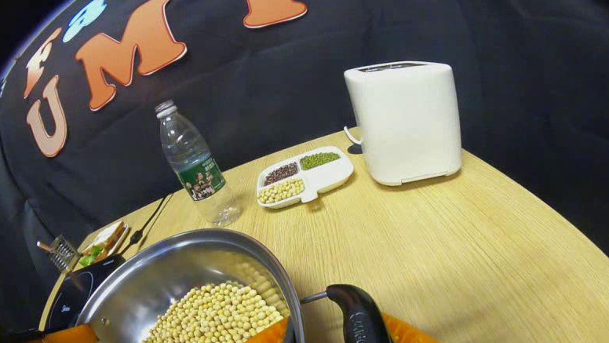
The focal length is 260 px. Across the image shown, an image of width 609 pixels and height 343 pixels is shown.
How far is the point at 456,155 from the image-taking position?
25.2 centimetres

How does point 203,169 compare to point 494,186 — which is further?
point 203,169

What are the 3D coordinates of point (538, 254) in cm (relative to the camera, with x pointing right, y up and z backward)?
(20.1, -7.1, -13.3)

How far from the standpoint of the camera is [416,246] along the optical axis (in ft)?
0.66

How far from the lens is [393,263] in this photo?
0.19m

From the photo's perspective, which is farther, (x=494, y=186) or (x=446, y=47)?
(x=446, y=47)

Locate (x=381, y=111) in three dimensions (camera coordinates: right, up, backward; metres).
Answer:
(0.078, 0.074, -0.248)

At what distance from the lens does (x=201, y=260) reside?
221mm

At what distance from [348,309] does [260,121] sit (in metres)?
0.58

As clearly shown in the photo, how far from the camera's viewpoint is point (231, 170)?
57.3 cm

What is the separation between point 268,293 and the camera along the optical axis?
183mm

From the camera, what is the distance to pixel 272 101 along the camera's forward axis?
607mm

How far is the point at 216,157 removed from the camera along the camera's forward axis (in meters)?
0.65

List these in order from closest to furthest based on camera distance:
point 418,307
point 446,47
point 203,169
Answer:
point 418,307 → point 203,169 → point 446,47

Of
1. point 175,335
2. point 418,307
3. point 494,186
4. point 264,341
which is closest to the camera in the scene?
point 264,341

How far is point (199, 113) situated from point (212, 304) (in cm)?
54.1

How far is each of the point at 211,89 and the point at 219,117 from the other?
0.09 m

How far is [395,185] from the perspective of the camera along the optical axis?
282 millimetres

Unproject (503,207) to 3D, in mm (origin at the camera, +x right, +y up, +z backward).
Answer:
(206, -34, -199)

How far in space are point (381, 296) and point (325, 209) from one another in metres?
0.15

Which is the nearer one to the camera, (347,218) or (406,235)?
(406,235)

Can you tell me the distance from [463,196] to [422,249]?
9.6cm

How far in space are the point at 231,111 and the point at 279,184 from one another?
34.5 centimetres
